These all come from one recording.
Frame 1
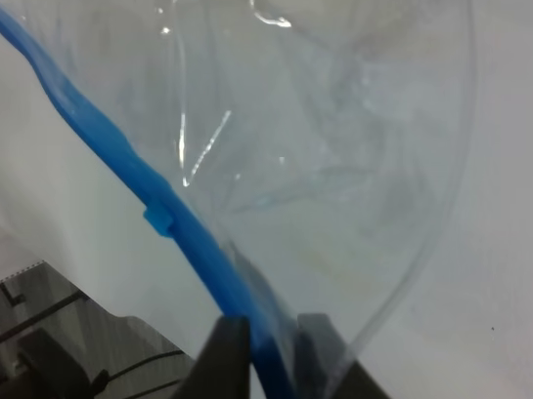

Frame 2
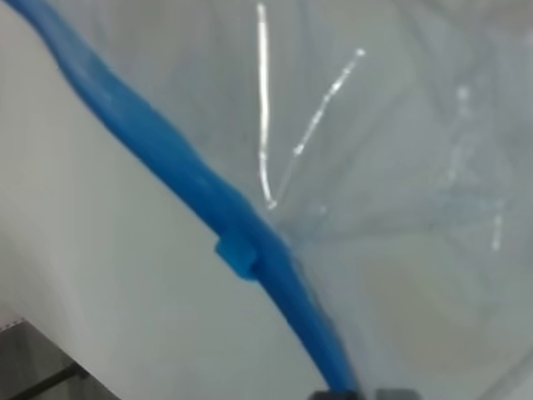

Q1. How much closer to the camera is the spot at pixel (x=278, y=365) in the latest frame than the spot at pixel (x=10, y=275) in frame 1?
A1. 97 centimetres

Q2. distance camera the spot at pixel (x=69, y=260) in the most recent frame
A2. 50 centimetres

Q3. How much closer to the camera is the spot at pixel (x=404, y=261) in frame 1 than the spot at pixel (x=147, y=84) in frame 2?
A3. 11 centimetres

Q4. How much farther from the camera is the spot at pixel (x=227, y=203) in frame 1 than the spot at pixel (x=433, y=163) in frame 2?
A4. 6 centimetres

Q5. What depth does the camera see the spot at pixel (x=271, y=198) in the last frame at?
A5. 33 centimetres

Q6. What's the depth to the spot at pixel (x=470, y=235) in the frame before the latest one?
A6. 23 centimetres

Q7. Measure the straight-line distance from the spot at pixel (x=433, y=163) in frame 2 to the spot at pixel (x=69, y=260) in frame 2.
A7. 29 centimetres

